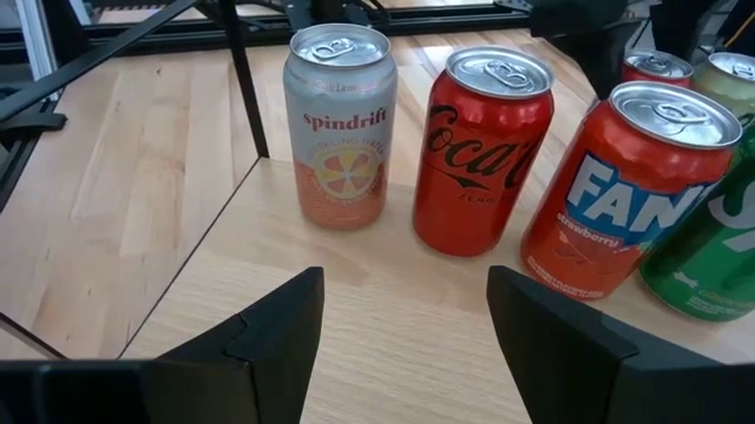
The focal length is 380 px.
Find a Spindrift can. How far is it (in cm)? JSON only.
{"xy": [340, 123], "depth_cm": 20.6}
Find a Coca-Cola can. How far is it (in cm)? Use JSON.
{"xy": [484, 146], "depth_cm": 19.1}
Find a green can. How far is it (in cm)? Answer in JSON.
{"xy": [709, 247], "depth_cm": 20.6}
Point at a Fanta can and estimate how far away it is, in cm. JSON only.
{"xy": [618, 189], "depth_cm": 17.7}
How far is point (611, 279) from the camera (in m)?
0.220
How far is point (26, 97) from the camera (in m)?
0.140
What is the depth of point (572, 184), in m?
0.199
